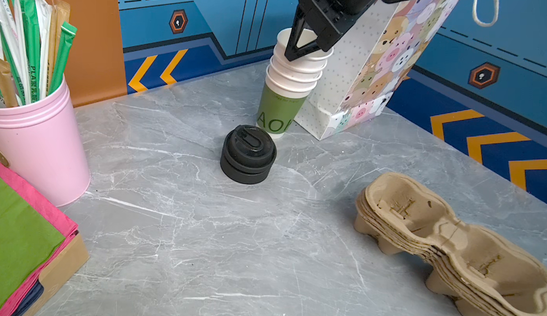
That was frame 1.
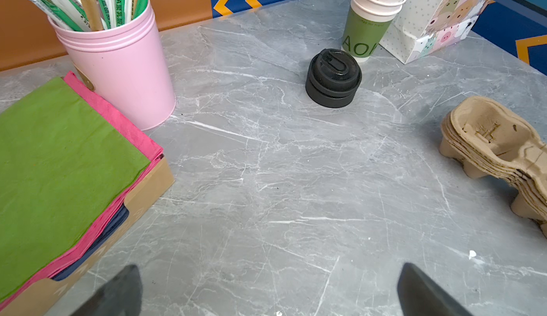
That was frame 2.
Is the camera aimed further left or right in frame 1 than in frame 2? right
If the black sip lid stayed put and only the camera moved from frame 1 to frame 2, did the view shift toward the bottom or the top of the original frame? the bottom
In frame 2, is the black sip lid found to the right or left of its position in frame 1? right
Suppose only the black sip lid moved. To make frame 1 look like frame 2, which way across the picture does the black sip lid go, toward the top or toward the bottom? toward the top
